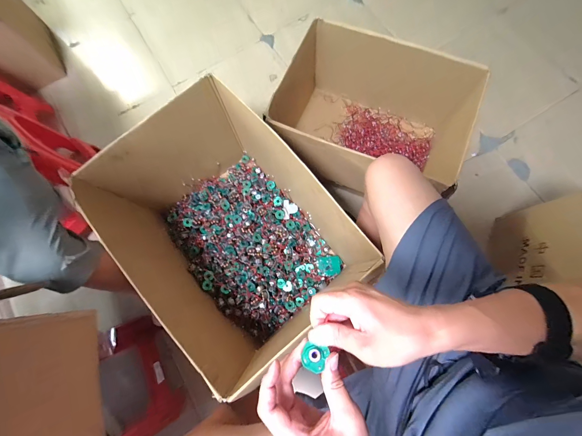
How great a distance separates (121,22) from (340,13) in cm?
126.4

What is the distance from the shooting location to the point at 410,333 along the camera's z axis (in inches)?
9.65

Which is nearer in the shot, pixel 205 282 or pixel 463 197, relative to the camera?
pixel 205 282

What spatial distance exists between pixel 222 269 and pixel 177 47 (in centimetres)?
112.1

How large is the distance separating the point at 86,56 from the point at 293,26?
4.220 ft

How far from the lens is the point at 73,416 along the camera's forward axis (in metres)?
0.42

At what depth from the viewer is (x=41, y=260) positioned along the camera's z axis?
0.52 metres

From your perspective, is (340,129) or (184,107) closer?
(184,107)

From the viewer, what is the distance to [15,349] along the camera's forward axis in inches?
14.73

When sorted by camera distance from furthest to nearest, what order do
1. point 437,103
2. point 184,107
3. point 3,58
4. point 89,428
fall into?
1. point 3,58
2. point 437,103
3. point 184,107
4. point 89,428

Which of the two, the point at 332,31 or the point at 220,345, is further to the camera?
the point at 332,31

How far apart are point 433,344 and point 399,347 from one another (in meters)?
0.03

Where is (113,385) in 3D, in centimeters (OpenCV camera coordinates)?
(-60.0, 56.7, 88.3)

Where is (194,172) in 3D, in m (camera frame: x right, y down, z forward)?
(-0.364, -0.172, 0.982)

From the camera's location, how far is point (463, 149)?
740 mm

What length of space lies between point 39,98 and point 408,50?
1563 mm

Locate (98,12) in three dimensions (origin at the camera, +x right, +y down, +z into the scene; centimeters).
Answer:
(-109.0, -116.5, 147.9)

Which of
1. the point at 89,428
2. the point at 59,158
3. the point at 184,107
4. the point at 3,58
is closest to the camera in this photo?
the point at 89,428

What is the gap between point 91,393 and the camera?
0.46 metres

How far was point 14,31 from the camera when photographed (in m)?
1.04

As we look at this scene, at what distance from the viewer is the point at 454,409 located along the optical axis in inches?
12.45

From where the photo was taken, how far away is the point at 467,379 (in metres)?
0.32

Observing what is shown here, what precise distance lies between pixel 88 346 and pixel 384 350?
0.52m
